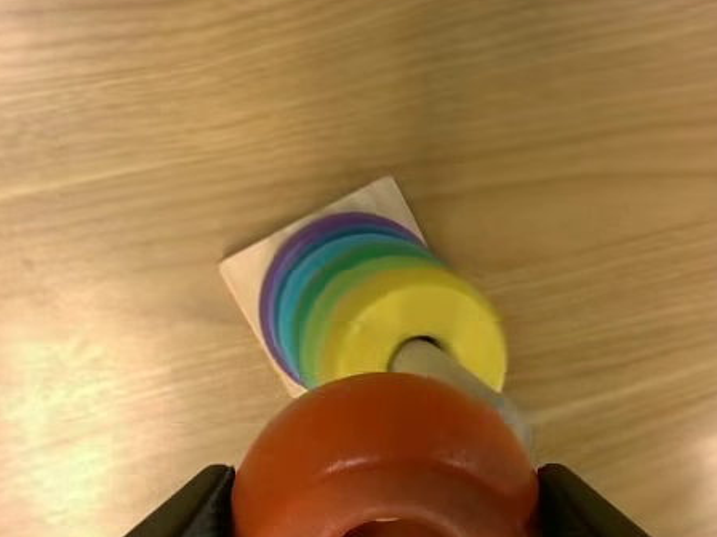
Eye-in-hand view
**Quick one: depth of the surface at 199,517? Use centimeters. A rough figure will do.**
~8cm

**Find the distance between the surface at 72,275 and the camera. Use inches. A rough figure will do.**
~11in

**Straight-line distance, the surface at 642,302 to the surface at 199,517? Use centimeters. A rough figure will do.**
~29cm

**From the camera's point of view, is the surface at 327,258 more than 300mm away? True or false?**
false

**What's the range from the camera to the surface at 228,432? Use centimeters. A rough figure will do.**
~29cm

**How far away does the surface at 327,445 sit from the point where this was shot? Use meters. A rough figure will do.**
~0.08m

